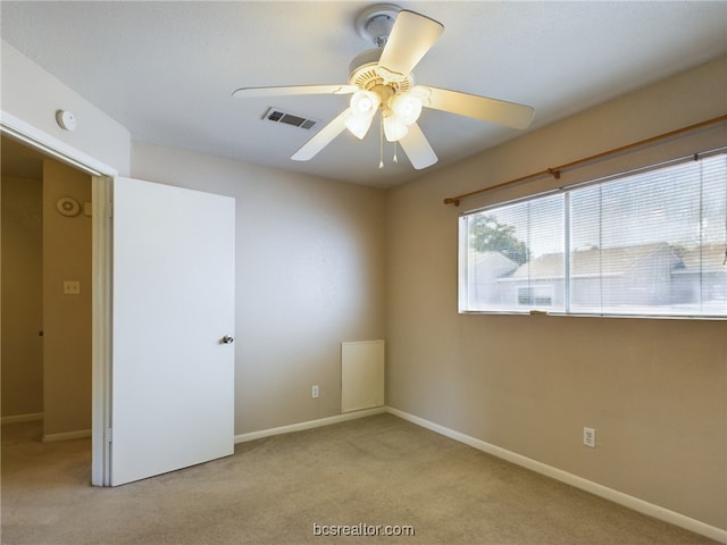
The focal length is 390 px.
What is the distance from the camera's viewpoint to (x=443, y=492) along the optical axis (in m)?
2.44

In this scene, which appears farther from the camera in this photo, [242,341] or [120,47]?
[242,341]

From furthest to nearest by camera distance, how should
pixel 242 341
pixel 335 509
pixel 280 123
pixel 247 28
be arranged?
pixel 242 341
pixel 280 123
pixel 335 509
pixel 247 28

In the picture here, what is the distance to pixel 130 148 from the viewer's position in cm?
290

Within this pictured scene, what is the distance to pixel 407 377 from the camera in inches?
156

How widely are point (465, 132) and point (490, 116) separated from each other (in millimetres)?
1303

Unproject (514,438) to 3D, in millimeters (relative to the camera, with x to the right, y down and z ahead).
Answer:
(1127, 1246, 2893)

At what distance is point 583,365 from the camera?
2484 mm

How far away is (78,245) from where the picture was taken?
3588mm

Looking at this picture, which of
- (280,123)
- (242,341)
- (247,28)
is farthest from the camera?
(242,341)

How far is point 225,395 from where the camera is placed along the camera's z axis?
3.03 meters

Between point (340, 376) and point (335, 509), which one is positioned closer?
point (335, 509)

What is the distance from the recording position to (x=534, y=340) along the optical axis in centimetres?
278

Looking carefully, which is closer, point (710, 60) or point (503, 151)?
point (710, 60)

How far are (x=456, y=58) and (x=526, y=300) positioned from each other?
5.81 ft

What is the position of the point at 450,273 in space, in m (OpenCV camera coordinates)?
(0.79, 0.01, 3.49)

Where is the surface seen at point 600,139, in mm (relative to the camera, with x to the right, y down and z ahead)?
(1491, -840, 2432)

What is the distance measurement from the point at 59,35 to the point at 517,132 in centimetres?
275

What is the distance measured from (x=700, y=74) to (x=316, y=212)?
2.92m

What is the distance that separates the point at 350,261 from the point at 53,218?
2.75 metres

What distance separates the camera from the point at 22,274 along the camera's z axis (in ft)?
13.3

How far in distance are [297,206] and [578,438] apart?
293cm

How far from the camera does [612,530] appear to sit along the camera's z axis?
2.03 m
